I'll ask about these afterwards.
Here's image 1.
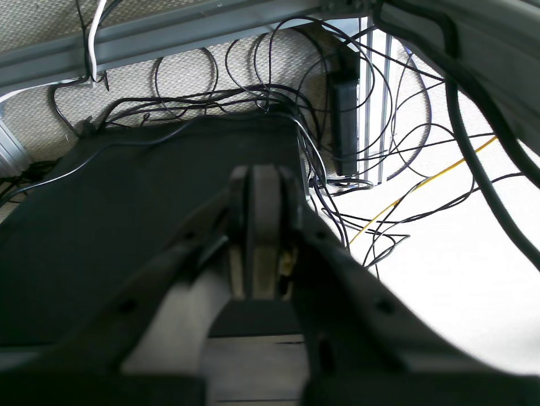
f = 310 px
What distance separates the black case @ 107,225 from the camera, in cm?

Roughly 41.2 centimeters.

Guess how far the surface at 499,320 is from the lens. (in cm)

Roughly 96.8 centimeters.

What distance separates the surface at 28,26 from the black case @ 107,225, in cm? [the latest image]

Roughly 43.7 centimeters.

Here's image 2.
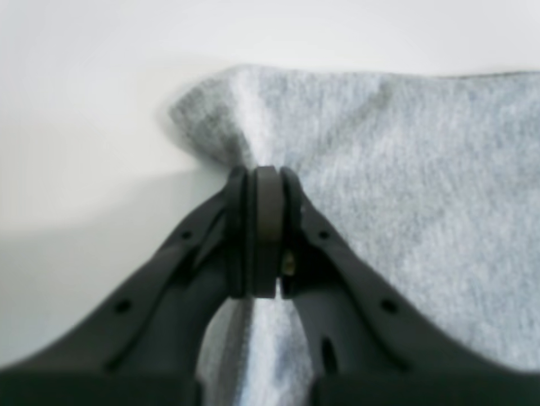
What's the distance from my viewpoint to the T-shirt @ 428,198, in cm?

Roughly 11.9 centimeters.

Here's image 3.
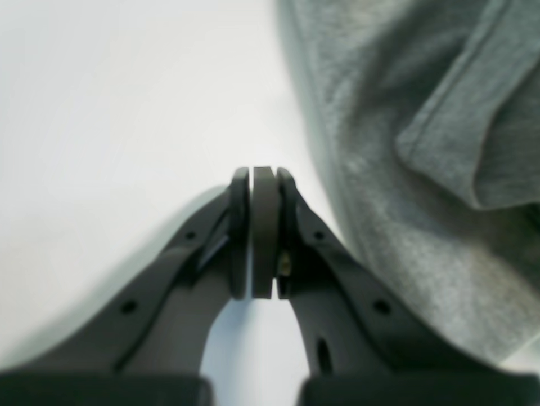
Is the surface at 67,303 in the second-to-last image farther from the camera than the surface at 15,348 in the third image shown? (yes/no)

Yes.

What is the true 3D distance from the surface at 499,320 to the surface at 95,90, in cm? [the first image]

Roughly 128.4 centimeters.

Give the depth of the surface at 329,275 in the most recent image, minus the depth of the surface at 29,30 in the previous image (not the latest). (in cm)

-5.0 centimeters.

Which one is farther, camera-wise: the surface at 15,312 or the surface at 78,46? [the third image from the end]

The surface at 78,46.

